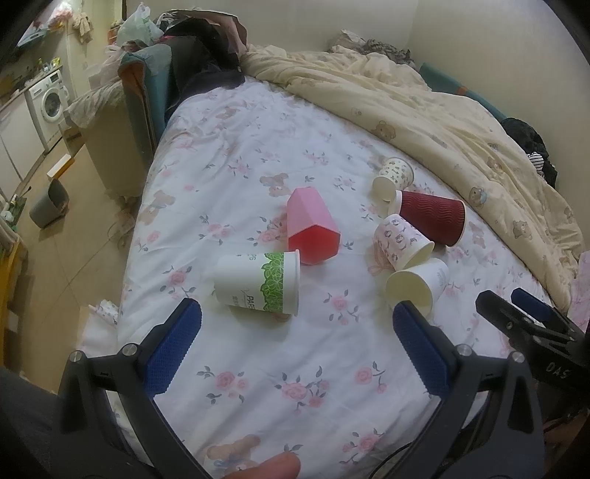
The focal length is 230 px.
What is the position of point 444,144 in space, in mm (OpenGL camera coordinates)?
(394, 244, -473)

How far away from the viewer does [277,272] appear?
0.683 feet

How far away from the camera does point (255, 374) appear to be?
0.639 feet

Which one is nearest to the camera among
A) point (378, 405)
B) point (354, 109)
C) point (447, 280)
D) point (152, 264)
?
point (378, 405)

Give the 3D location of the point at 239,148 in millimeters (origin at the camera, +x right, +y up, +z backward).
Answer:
(-111, 173, -410)

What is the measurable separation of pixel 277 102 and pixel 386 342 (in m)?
0.64

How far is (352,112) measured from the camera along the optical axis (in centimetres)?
53.8

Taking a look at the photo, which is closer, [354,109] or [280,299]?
[280,299]

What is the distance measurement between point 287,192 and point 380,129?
34.2 cm

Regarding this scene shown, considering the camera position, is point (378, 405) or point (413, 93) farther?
point (413, 93)

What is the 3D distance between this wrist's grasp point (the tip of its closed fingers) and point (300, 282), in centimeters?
14.9

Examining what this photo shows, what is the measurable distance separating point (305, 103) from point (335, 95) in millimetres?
100

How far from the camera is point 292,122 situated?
51.3 cm

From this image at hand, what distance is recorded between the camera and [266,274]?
207mm

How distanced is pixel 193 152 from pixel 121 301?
0.29m

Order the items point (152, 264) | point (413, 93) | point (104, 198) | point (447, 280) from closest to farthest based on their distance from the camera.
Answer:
1. point (152, 264)
2. point (447, 280)
3. point (413, 93)
4. point (104, 198)

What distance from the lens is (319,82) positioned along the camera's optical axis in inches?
22.90

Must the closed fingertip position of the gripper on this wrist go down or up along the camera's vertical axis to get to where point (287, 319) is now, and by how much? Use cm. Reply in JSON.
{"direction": "down", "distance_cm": 5.9}

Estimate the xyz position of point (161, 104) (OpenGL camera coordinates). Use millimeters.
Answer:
(-313, 306, -393)

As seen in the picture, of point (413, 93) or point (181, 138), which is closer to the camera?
point (181, 138)

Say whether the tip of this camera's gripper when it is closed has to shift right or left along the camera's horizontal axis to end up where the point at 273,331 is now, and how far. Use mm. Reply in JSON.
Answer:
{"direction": "left", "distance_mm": 24}

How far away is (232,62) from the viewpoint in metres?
0.80

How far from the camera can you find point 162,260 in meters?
0.24

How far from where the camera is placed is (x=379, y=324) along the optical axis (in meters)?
0.26

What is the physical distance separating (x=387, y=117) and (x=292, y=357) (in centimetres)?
57.4

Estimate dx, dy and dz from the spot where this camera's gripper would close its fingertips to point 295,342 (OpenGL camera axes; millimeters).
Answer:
(-1, -80, -97)

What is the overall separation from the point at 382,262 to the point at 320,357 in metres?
0.17
